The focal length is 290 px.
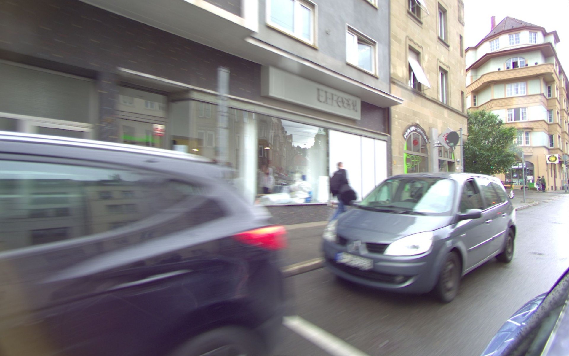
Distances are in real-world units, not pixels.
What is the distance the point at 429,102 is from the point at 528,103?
108 feet

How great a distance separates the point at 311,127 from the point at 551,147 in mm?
44438

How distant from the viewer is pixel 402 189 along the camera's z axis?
571cm

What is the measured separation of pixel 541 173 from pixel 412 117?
3462 centimetres

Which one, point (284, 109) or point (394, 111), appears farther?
point (394, 111)

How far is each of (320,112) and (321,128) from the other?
48 centimetres

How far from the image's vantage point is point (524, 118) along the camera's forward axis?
37427 mm

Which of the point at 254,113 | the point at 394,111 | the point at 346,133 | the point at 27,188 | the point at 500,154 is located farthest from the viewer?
the point at 500,154

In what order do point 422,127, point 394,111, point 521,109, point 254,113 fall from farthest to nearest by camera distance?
1. point 521,109
2. point 422,127
3. point 394,111
4. point 254,113

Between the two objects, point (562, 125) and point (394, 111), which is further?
point (562, 125)

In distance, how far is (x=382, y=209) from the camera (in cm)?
435

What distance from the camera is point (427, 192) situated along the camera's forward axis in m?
6.41

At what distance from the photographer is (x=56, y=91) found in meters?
5.57

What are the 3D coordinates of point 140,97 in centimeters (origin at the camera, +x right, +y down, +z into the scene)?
(-351, -186, 734)

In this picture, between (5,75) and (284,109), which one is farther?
(284,109)

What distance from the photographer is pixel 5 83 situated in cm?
509

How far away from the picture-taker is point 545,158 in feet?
118

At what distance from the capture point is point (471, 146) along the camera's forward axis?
2208 cm

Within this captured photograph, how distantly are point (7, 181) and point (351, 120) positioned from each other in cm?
1035

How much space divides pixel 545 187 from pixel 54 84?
4451cm

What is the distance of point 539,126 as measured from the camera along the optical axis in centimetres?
3652

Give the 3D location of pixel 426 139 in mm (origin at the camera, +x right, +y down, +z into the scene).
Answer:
(7164, -1664, 14411)

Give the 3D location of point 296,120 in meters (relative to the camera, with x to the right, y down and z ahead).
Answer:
(0.45, -1.55, 8.67)
